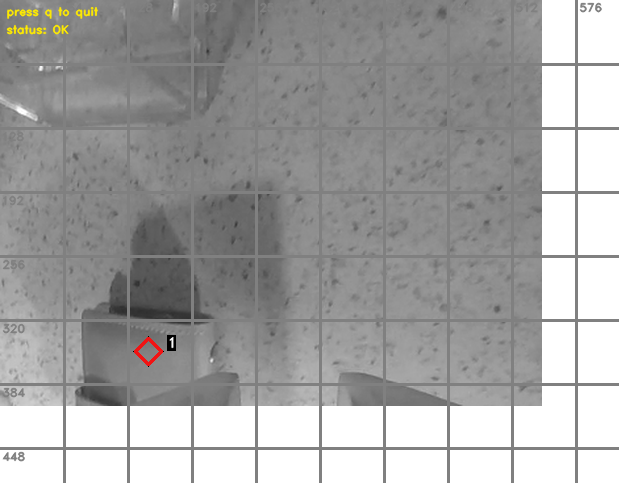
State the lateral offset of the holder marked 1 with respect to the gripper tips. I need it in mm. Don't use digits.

left sixty millimetres

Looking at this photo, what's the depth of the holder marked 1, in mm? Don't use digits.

two hundred twenty-four millimetres

